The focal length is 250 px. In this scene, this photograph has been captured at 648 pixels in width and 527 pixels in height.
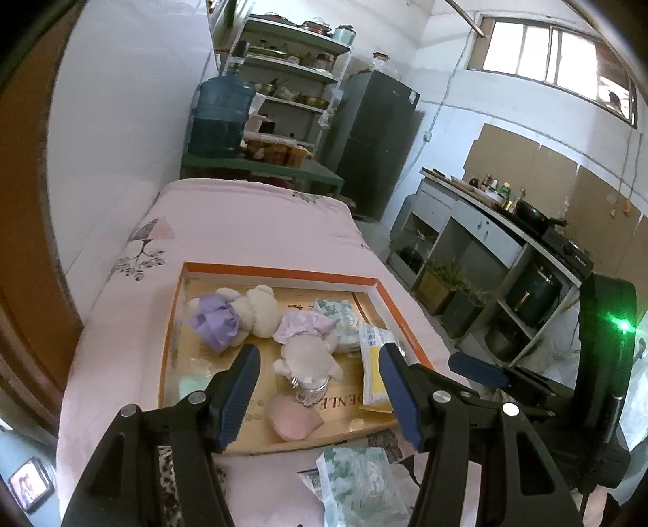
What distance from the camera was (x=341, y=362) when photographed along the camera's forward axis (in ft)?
0.91

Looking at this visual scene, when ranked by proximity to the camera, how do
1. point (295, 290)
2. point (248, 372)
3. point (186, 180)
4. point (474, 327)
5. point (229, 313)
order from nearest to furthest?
1. point (248, 372)
2. point (229, 313)
3. point (295, 290)
4. point (186, 180)
5. point (474, 327)

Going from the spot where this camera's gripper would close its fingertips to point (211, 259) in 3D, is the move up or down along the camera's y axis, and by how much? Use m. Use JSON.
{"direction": "up", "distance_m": 0.073}

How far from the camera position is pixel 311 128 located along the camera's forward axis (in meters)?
2.08

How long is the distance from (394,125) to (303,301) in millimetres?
2306

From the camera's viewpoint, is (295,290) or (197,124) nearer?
(295,290)

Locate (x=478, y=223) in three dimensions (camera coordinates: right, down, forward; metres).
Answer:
(0.832, -0.317, 1.099)

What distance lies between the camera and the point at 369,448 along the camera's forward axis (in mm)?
158

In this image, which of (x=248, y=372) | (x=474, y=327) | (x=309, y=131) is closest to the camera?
(x=248, y=372)

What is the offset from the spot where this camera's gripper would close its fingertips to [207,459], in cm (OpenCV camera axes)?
(-3.1, 1.3, -8.1)

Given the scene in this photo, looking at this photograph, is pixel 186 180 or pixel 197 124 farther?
pixel 197 124

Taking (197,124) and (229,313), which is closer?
(229,313)

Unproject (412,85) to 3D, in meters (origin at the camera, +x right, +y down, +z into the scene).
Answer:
(0.999, -2.163, 1.942)

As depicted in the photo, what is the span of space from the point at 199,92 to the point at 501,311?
182.8cm

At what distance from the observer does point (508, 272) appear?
0.96 meters

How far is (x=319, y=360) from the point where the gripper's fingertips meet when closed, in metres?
0.09

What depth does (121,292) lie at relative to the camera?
24.5cm

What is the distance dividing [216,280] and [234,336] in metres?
0.11

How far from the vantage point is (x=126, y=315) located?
226mm

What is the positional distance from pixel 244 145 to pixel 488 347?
1648mm

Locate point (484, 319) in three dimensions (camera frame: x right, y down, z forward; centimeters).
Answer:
(89.0, 19.5, 114.0)

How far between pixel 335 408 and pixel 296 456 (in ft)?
0.22

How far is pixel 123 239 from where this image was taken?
333mm

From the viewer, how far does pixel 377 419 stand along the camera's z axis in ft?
0.76

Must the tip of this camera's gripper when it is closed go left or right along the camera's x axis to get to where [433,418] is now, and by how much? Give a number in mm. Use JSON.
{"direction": "right", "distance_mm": 38}

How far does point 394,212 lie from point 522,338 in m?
1.83

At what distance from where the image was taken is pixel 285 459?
17.3cm
